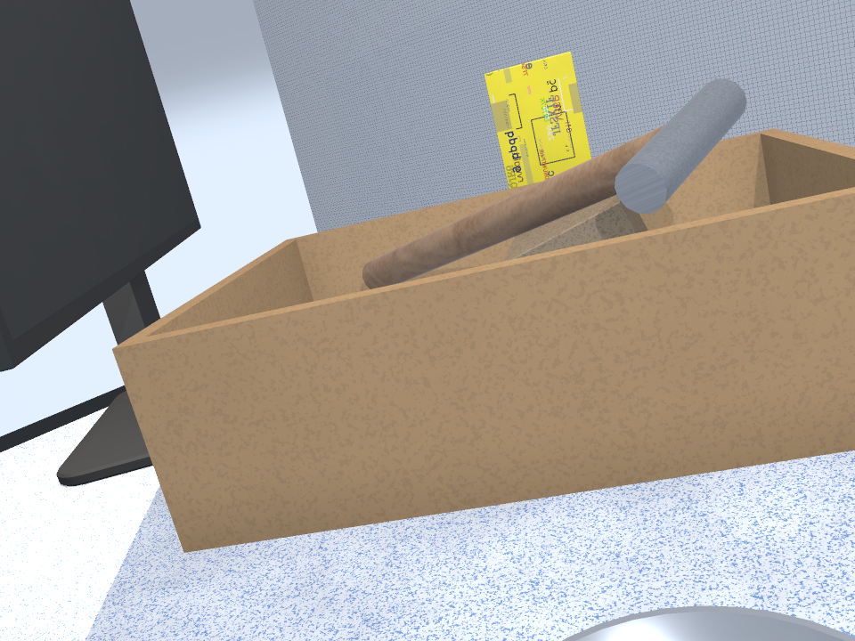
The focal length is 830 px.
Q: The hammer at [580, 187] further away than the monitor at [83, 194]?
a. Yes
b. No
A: b
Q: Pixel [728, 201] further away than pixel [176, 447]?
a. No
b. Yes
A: b
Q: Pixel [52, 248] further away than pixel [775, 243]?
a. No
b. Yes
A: b
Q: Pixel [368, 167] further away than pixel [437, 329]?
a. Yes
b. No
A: a
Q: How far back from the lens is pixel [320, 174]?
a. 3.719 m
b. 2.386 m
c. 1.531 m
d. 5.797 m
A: d
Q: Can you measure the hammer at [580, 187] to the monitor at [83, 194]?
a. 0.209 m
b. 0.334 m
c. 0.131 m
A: b
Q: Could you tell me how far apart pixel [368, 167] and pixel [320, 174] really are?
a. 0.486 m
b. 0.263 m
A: a
